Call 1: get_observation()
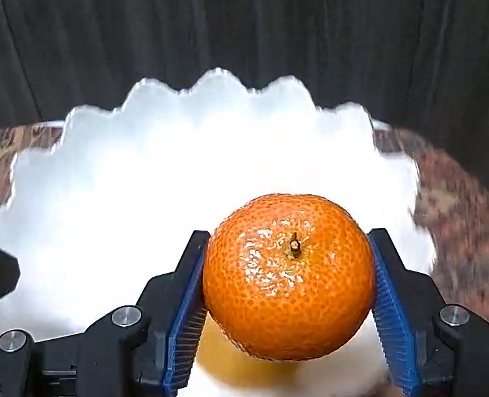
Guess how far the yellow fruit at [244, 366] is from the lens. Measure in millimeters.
194 mm
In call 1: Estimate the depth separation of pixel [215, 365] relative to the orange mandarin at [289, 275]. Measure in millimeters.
112 mm
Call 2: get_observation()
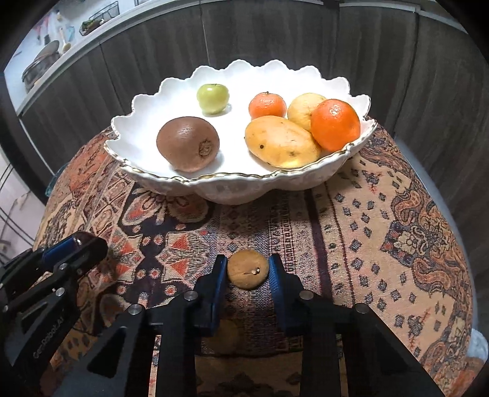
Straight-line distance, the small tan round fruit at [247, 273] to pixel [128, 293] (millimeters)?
99 mm
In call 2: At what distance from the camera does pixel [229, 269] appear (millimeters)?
113 mm
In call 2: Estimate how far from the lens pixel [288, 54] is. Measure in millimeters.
469 mm
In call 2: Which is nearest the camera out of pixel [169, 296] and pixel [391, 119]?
pixel [169, 296]
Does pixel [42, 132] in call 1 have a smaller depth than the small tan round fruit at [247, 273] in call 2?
no
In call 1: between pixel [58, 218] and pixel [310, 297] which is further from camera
pixel [58, 218]
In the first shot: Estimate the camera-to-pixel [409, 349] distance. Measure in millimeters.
70 mm
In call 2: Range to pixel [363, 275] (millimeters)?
113 mm
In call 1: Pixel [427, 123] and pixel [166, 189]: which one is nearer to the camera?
pixel [166, 189]
